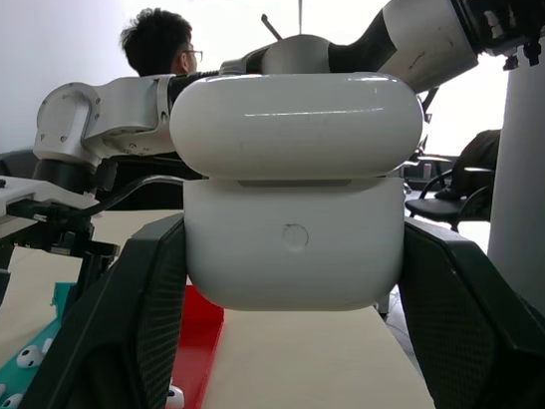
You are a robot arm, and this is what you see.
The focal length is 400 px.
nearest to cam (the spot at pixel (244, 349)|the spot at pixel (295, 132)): The spot at pixel (295, 132).
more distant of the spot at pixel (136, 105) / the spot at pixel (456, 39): The spot at pixel (136, 105).
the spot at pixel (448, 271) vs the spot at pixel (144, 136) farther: The spot at pixel (144, 136).
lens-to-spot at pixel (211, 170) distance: 3.2 inches.
